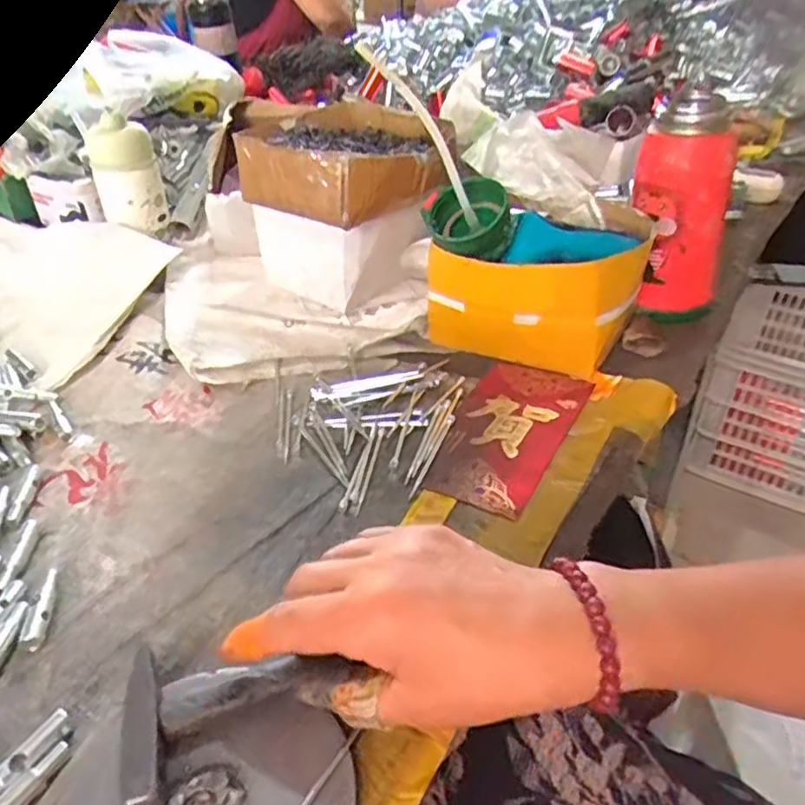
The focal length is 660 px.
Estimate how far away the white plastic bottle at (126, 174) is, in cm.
73.2
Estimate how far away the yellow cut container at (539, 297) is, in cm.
56.4
